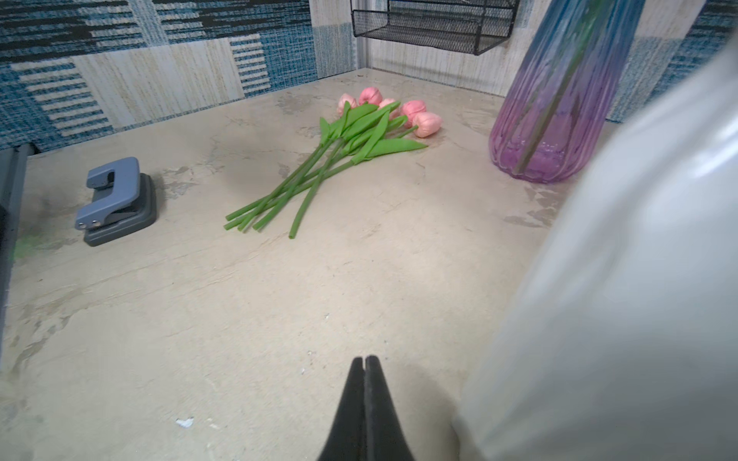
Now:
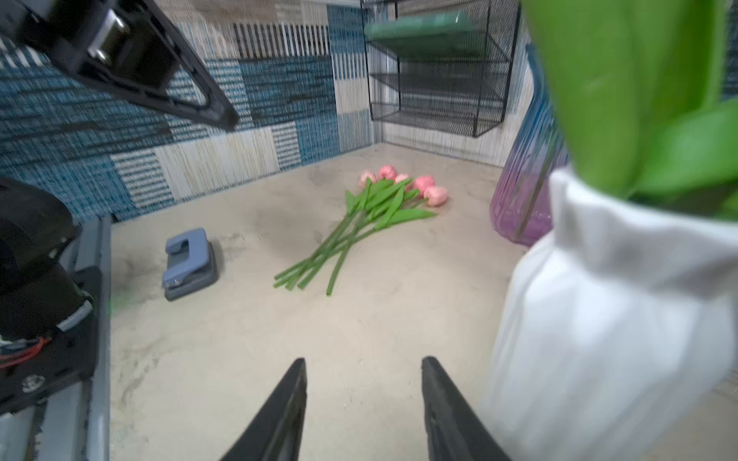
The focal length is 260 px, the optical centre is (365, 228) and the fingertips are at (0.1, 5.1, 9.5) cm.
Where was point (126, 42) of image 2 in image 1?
out of view
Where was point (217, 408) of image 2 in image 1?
[139, 377]
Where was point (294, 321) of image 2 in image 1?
[247, 269]
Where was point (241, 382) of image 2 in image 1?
[173, 344]
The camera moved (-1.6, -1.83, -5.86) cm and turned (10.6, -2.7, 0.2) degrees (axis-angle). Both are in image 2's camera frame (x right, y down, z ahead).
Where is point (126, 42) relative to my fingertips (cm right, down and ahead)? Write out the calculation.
Same point in image 1: out of view, so can't triangulate
Depth ≈ 16.5 cm
Right of the camera ≈ -15.2 cm
Down from the camera ≈ -11.1 cm
Offset = (right, down, depth) - fingertips = (-15.2, -11.1, 16.5) - (0.1, 5.1, 9.5) = (-15.3, -16.2, 7.0) cm
Would the fingertips close on that exact spot? no
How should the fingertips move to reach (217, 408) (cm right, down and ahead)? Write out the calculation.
Same point in image 1: (139, 377)
Lens distortion: small
Without the rotation = (139, 377) rotated by (-10.6, 2.7, -0.2) degrees = (132, 442)
Shift in x = 132 - 217 = -85 px
Pixels from centre = 132 - 365 = -233 px
Depth = (focal length × move right - pixels from centre × move ahead) / shift = (260 × (-1.6) - (-233) × (-5.86)) / (-85) = (-416 - 1365.38) / (-85) = -1781.38 / (-85) = 21.0 cm
Right of the camera ≈ -11.9 cm
Down from the camera ≈ 13.6 cm
Offset = (right, down, depth) - fingertips = (-11.9, 13.6, 21.0) - (0.1, 5.1, 9.5) = (-12.0, 8.5, 11.5) cm
Would the fingertips close on that exact spot? no
